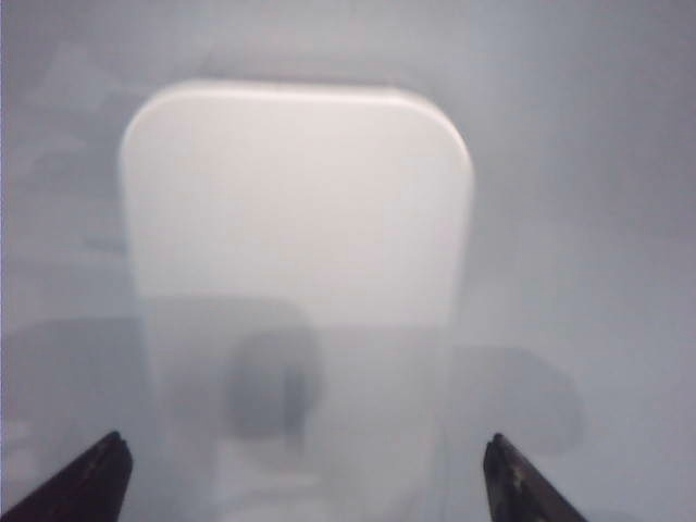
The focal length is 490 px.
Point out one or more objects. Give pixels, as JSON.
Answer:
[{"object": "eraser", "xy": [295, 207]}]

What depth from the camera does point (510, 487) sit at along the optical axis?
8.4cm

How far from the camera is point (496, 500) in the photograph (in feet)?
0.287

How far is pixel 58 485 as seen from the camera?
76 mm

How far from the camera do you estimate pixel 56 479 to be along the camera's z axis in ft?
0.252
